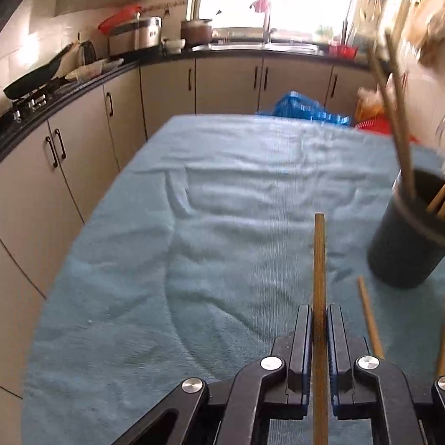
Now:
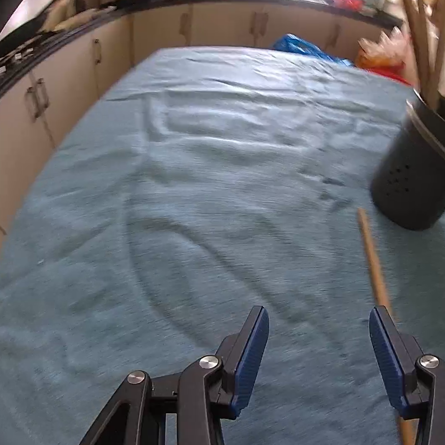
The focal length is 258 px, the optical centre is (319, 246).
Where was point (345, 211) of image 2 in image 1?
[347, 279]
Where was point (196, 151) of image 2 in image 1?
[218, 230]
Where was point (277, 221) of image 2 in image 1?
[291, 293]
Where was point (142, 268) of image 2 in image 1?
[185, 332]
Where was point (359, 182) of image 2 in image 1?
[359, 252]
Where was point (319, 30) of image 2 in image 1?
[317, 82]
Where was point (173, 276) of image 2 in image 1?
[212, 339]
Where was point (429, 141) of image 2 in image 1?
[410, 220]
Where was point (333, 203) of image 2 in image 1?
[336, 273]
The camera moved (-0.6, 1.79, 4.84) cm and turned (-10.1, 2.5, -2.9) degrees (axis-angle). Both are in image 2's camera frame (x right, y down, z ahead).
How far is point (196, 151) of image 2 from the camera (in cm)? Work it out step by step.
Match in image 1: (218, 230)
Lens distortion: too large to triangulate
Depth ≈ 19.9 cm
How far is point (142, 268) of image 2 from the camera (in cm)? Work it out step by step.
Match in image 1: (185, 332)
Lens distortion: too large to triangulate
Depth ≈ 13.6 cm
